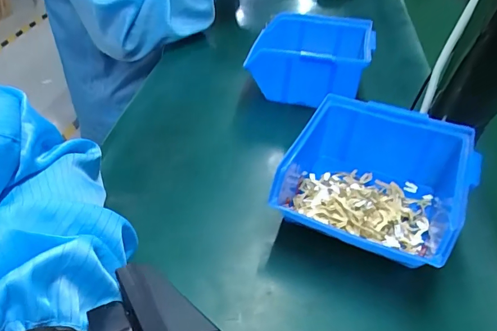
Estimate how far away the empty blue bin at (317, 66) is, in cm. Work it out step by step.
Opposite edges: (244, 60), (372, 60)
Physical span ≈ 14.7 cm
Span in pixels = 372 − 244 = 128 px
Focal length ≈ 420 px
Distance from the camera = focal length × physical span ÷ span in pixels = 420 × 14.7 ÷ 128 = 48.2 cm
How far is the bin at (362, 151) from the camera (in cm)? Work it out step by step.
Opposite edges: (285, 154), (464, 223)
Physical span ≈ 15.0 cm
Span in pixels = √((464 − 285)² + (223 − 154)²) = 192 px
Distance from the camera = focal length × physical span ÷ span in pixels = 420 × 15.0 ÷ 192 = 32.8 cm
